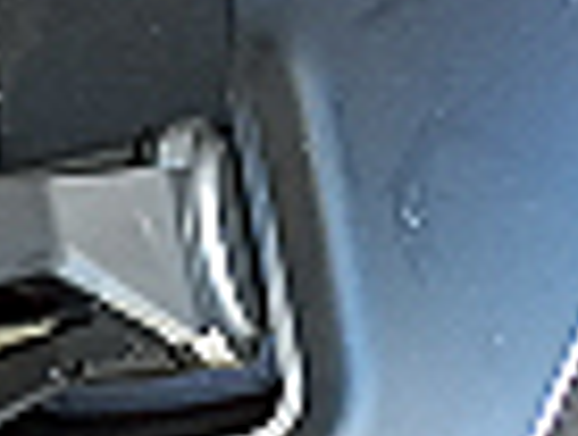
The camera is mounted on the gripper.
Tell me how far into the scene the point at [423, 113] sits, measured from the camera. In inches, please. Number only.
15.1
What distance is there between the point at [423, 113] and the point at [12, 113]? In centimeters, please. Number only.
25.5
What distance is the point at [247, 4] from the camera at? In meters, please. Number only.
0.416
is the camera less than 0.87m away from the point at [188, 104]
Yes.
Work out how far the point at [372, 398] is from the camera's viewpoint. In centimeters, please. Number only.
37.4
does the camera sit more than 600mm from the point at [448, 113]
No.
